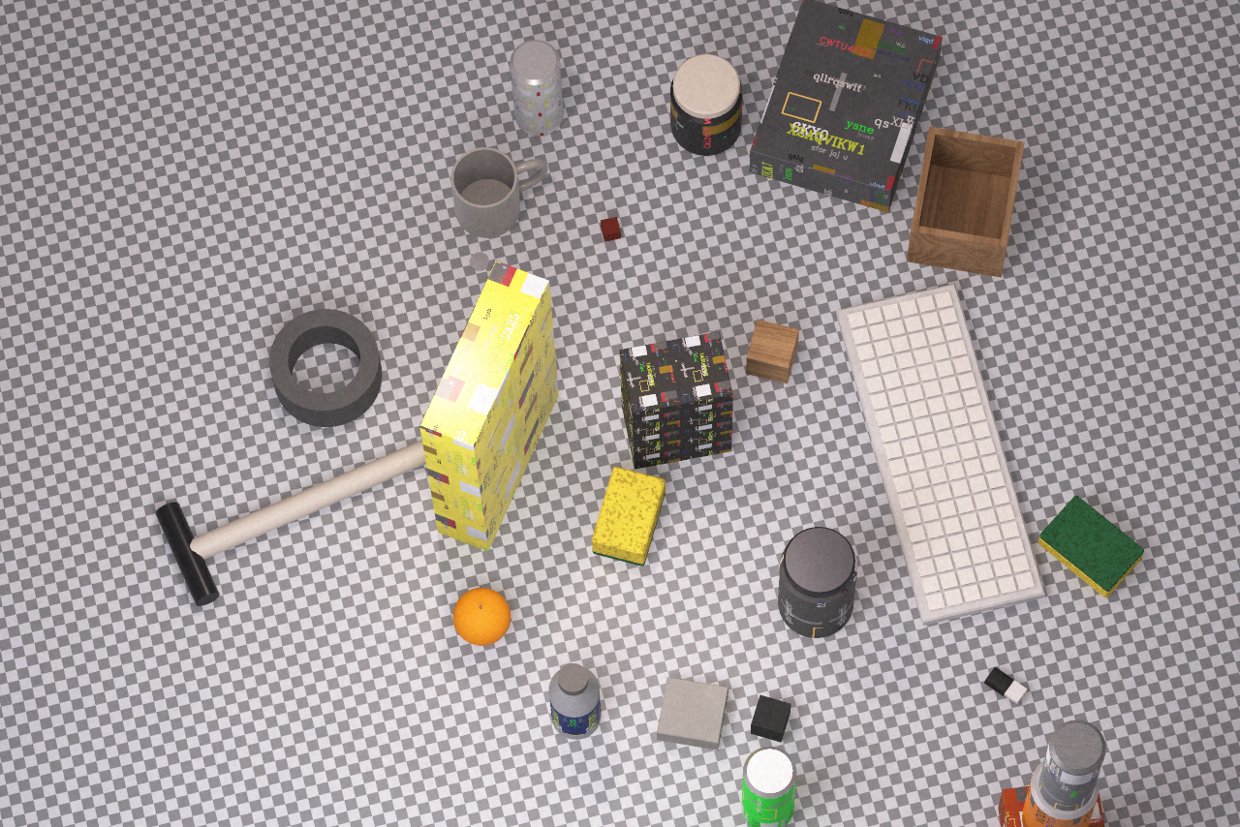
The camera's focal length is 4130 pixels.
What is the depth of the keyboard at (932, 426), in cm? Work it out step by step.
Physical size ≈ 35.8 cm
Edges: (896, 296), (984, 610)
Size in pixels = √((984 − 896)² + (610 − 296)²) = 326 px
Depth = focal length × physical size / size in pixels = 4130 × 35.8 / 326 = 453.5 cm
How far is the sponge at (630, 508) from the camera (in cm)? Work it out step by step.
Physical size ≈ 9.3 cm
Edges: (616, 559), (641, 473)
Size in pixels = √((641 − 616)² + (559 − 473)²) = 90 px
Depth = focal length × physical size / size in pixels = 4130 × 9.3 / 90 = 426.8 cm
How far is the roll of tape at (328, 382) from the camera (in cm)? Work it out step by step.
Physical size ≈ 12.5 cm
Edges: (314, 310), (337, 426)
Size in pixels = √((337 − 314)² + (426 − 310)²) = 118 px
Depth = focal length × physical size / size in pixels = 4130 × 12.5 / 118 = 437.5 cm
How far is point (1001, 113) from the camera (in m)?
4.465
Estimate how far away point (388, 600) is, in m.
4.275
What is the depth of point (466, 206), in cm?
435.9
